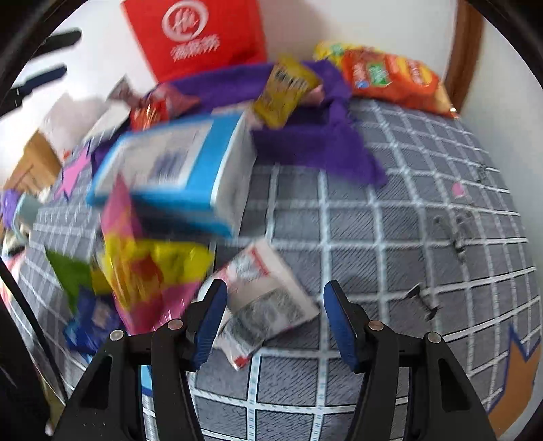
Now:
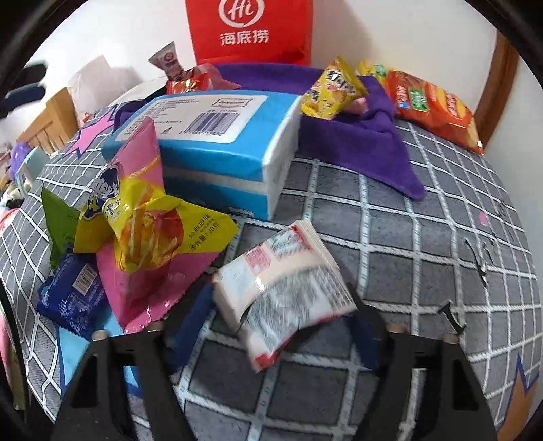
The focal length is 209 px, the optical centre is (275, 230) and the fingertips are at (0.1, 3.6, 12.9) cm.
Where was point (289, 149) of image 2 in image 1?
[241, 170]
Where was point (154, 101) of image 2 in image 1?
[119, 144]
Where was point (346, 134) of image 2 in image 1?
[299, 137]
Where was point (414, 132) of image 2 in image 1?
[377, 110]
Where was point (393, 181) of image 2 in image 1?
[352, 173]
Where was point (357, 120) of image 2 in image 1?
[314, 113]
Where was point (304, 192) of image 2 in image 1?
[265, 202]
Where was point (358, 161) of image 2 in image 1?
[315, 161]
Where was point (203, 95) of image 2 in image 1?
[158, 135]
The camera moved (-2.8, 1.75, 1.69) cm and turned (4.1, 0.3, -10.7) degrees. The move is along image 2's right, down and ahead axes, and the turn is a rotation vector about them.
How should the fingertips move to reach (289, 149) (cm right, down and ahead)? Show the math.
Same point in image 1: (241, 170)
Lens distortion: small
Corrected for the turn = (241, 170) rotated by (-4.1, -0.3, 10.7) degrees = (251, 181)
Disparity in x = 251 - 289 = -38 px
Pixels from centre = 251 - 275 = -24 px
Depth = (focal length * move right - pixels from centre * move ahead) / disparity = (209 * (-2.8) - (-24) * 1.69) / (-38) = (-585.2 - (-40.56)) / (-38) = -544.64 / (-38) = 14.3 cm
Right of the camera: about 1.0 cm
Down from the camera: about -5.9 cm
From the fingertips = (right, down, depth) - fingertips = (1.0, -5.9, 14.3) - (0.1, 3.6, 12.9) = (0.9, -9.5, 1.4) cm
Between the fingers? no
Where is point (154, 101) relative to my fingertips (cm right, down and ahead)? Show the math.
Same point in image 1: (119, 144)
Lens distortion: too large to triangulate
Depth: about 15.0 cm
Right of the camera: about -11.9 cm
Down from the camera: about -12.7 cm
From the fingertips = (right, down, depth) - fingertips = (-11.9, -12.7, 15.0) - (0.1, 3.6, 12.9) = (-12.0, -16.3, 2.1) cm
Between the fingers? no
